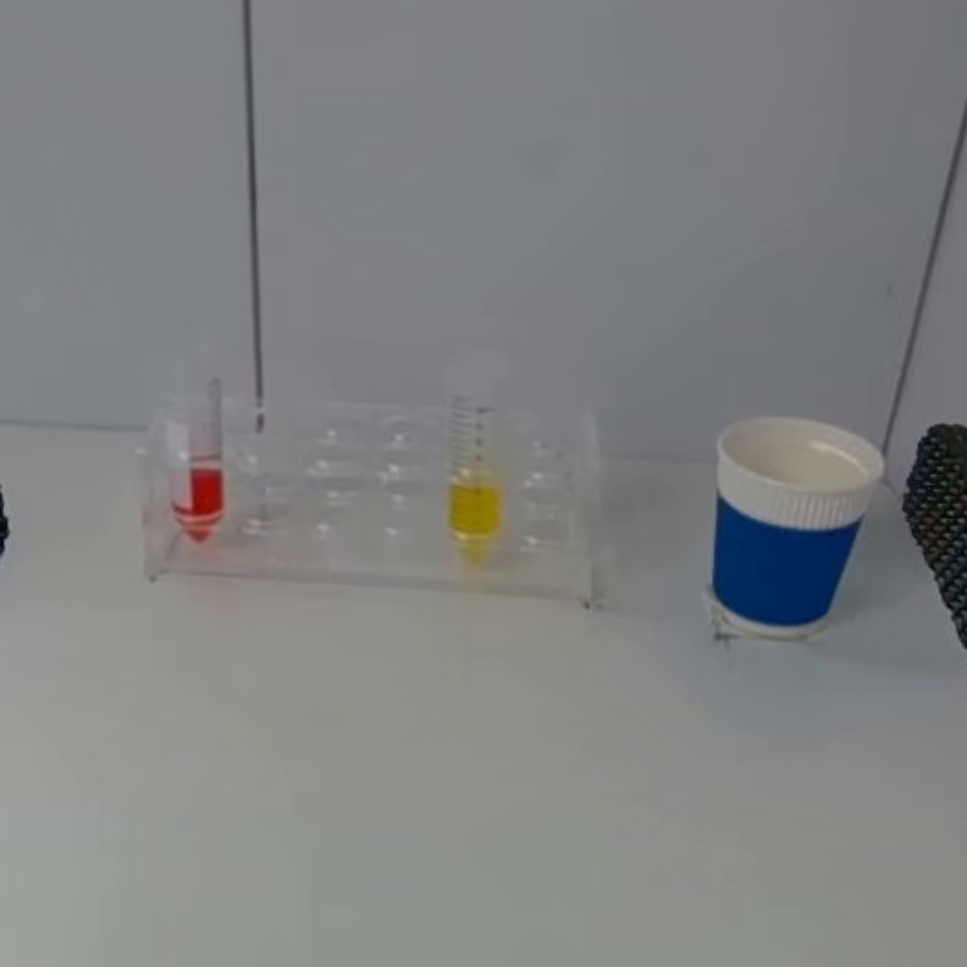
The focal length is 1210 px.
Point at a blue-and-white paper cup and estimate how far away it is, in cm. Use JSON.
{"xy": [801, 469], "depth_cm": 59.1}
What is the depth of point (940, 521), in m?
0.120
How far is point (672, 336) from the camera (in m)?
0.728
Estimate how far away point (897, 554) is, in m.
0.667
